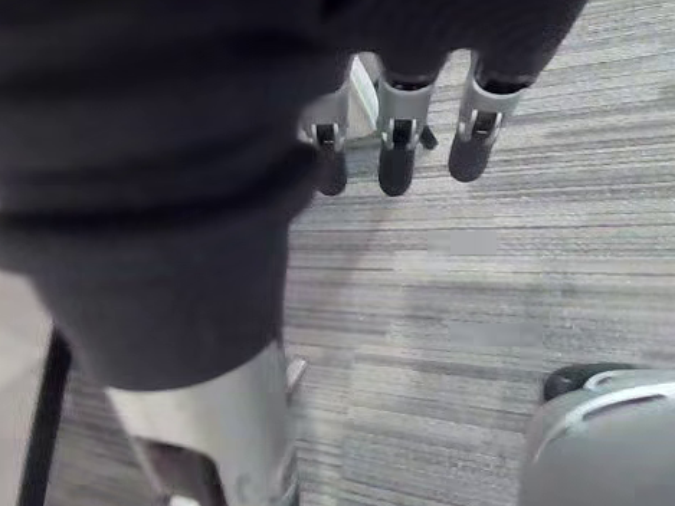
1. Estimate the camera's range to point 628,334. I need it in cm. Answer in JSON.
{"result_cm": 49.7}
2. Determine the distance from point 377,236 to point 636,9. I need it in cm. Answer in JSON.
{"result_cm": 46.2}
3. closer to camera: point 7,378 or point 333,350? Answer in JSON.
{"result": "point 333,350"}
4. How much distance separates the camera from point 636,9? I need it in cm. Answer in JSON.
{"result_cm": 61.0}
